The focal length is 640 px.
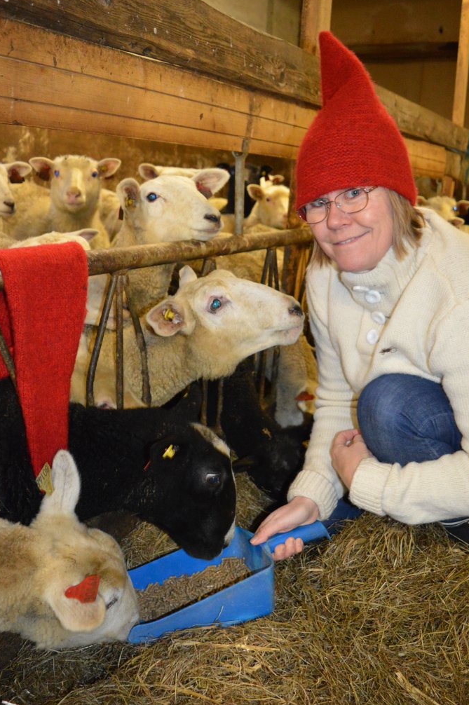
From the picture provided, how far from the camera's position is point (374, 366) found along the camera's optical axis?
2.29 m

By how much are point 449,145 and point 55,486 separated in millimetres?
7829

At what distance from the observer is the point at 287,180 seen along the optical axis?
10.9 metres

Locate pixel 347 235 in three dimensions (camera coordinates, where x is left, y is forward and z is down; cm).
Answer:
(-35, 202, -36)

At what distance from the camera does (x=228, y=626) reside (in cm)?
214

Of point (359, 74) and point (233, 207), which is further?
point (233, 207)

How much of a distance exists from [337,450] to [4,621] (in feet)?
4.05

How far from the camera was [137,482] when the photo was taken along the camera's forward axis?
2300 mm

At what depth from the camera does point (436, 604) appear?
218 centimetres

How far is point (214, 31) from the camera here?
3118 mm

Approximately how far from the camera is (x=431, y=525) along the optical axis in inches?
97.2

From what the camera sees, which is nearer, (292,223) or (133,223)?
(133,223)

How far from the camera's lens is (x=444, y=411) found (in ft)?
7.43

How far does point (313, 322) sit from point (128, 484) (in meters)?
0.98

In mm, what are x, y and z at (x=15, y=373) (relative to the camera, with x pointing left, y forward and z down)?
(718, 2086, 70)

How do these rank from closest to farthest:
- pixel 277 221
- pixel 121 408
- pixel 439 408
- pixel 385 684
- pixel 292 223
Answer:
pixel 385 684
pixel 439 408
pixel 121 408
pixel 292 223
pixel 277 221

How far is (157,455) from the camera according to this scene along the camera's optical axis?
2253 mm

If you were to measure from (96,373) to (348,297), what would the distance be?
1.22 meters

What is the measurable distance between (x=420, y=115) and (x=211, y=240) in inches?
198

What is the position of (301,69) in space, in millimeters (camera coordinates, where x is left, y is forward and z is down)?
(-422, 4128, -1799)

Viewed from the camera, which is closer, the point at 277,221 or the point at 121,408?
the point at 121,408

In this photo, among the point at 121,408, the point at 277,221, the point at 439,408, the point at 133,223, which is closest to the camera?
the point at 439,408

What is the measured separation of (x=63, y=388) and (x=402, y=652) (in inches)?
53.9
